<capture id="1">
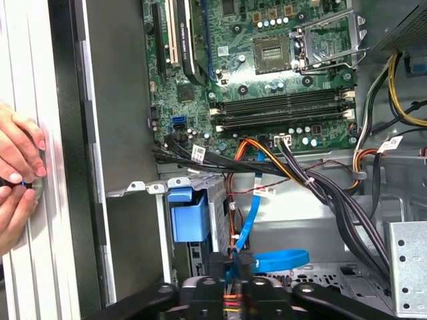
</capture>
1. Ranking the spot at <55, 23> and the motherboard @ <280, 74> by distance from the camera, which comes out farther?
The motherboard @ <280, 74>.
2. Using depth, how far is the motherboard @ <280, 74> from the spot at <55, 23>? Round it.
About 23 cm.
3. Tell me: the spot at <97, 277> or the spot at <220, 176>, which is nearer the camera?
The spot at <97, 277>.
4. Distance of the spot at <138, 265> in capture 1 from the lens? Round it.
About 27 cm.
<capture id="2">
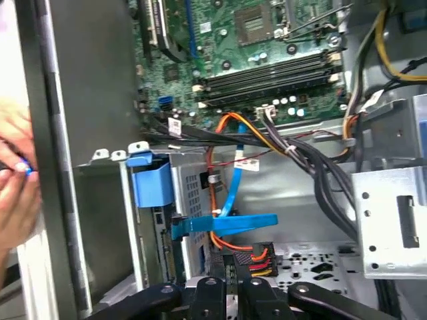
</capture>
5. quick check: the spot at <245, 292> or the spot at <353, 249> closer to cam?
The spot at <245, 292>.
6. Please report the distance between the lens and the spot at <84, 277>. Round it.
About 20 cm.
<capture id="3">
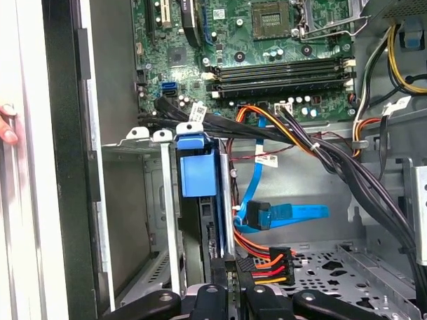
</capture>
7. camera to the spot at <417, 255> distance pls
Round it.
About 17 cm.
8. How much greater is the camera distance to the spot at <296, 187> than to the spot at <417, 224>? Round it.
About 16 cm.
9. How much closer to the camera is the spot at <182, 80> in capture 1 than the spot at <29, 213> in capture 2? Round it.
7 cm.
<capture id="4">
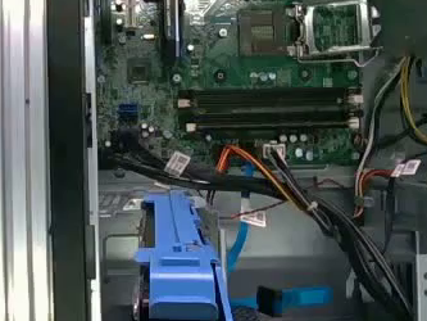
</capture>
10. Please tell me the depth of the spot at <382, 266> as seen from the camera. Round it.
About 38 cm.
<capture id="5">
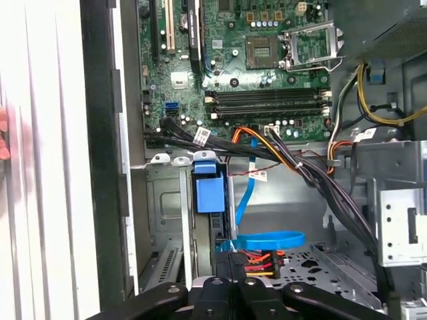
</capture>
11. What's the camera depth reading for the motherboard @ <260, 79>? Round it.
About 34 cm.
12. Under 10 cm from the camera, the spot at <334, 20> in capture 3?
No.
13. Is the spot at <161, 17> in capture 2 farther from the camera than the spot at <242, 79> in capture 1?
No.
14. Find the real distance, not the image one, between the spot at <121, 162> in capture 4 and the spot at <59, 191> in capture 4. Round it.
About 12 cm.
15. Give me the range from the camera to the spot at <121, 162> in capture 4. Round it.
About 40 cm.
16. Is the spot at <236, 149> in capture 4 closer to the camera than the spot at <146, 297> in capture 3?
No.
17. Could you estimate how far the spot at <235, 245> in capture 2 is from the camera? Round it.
About 33 cm.
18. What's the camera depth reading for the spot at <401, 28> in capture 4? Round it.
About 41 cm.
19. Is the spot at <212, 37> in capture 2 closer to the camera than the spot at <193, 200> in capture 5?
No.
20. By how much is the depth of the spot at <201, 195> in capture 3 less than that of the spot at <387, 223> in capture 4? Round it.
23 cm.
